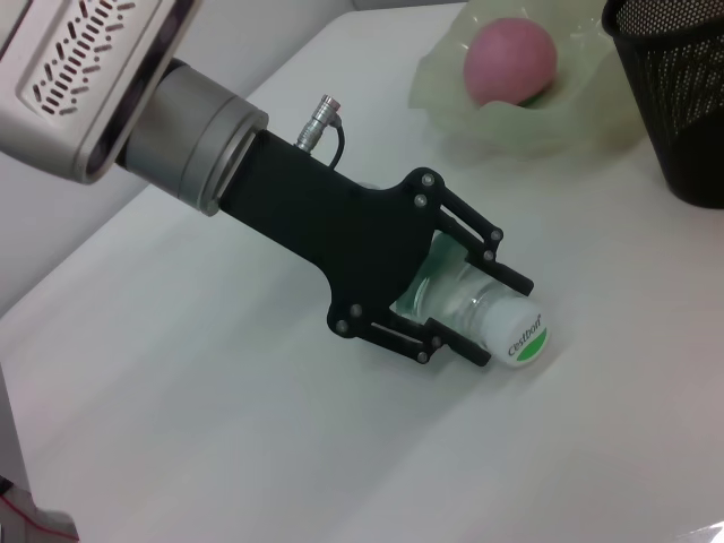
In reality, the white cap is 3 centimeters wide.
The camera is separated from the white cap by 32 centimeters.
